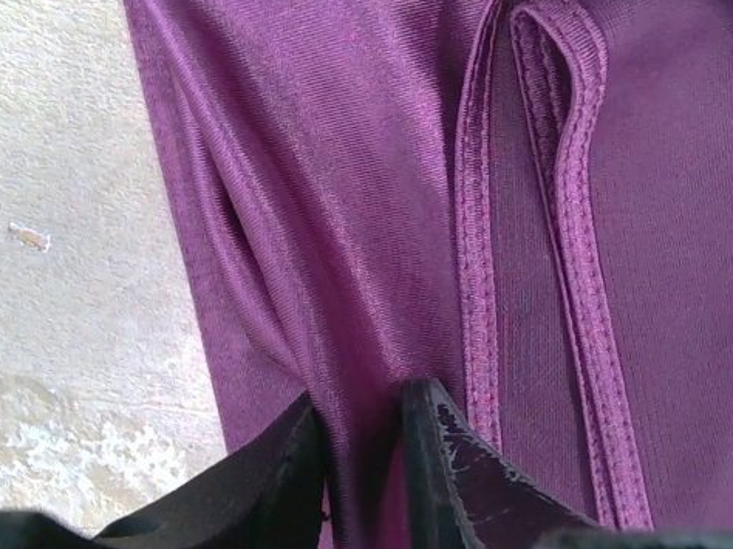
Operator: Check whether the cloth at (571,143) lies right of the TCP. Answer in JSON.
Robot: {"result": true}
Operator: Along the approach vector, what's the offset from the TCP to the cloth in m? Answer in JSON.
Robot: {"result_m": 0.028}
